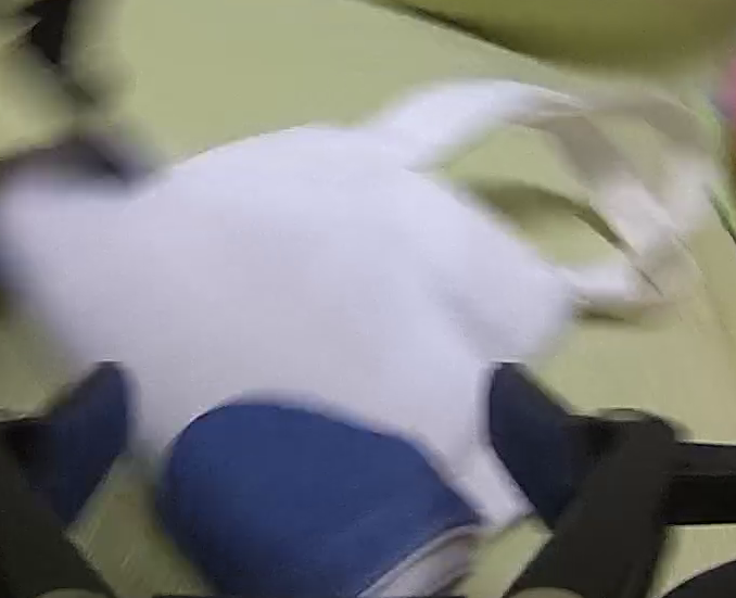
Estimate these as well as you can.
Give the range difference of the surface at (x=707, y=61) relative to the surface at (x=9, y=0).
a: 17.7 in
b: 32.2 in
Answer: a: 17.7 in
Depth reading at the surface at (x=683, y=408)?
a: 6.2 in
b: 13.4 in
Answer: b: 13.4 in
Distance of the surface at (x=635, y=68) from the lens?
a: 25.9 in
b: 16.9 in
c: 39.7 in
d: 61.0 in
Answer: a: 25.9 in
The surface at (x=637, y=36) and the surface at (x=346, y=47): which is further from the camera?
a: the surface at (x=346, y=47)
b: the surface at (x=637, y=36)
Answer: b: the surface at (x=637, y=36)
What's the camera depth reading for the surface at (x=117, y=43)?
a: 9.3 in
b: 15.0 in
c: 24.3 in
Answer: b: 15.0 in
Could you tell me how far apart the surface at (x=707, y=61) and the surface at (x=683, y=408) really are?
a: 7.6 in
b: 16.1 in
Answer: b: 16.1 in
Say how far the surface at (x=637, y=36) is from the surface at (x=9, y=0).
a: 22.2 in
b: 5.1 in
c: 10.6 in
Answer: a: 22.2 in
